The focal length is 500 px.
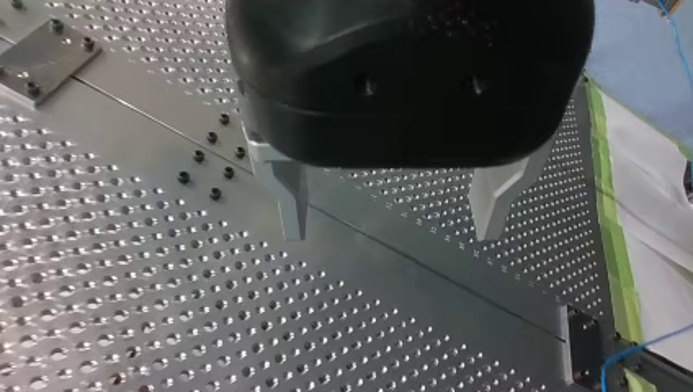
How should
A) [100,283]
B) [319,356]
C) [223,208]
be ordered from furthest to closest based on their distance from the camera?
[223,208] > [319,356] > [100,283]

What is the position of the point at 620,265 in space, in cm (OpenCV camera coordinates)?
(38.0, 7.7, 70.7)

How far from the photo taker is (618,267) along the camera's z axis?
702 millimetres

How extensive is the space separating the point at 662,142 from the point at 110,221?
111.6cm

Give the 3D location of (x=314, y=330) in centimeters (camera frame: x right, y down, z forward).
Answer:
(-3.2, 10.1, 41.9)

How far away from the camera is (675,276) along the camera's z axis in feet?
2.539

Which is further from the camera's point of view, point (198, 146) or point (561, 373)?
point (561, 373)

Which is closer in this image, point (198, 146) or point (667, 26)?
point (198, 146)

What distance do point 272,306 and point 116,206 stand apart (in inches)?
5.83

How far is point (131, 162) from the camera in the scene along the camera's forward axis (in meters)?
0.425

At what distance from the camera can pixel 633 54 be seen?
4.097ft

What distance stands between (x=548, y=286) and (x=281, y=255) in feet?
1.123

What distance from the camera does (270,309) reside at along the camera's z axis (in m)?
0.410

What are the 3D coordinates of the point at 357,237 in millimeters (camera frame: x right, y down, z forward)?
(5, 27, 501)

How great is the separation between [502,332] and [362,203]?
0.201 metres

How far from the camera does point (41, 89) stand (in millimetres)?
417

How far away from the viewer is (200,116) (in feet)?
1.610

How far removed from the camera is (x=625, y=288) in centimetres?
67.9

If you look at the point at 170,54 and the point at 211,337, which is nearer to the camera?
the point at 211,337

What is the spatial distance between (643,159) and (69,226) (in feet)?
3.296

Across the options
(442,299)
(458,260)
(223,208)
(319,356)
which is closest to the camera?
(319,356)

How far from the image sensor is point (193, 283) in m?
0.391

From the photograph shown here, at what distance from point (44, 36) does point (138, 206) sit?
19.1cm
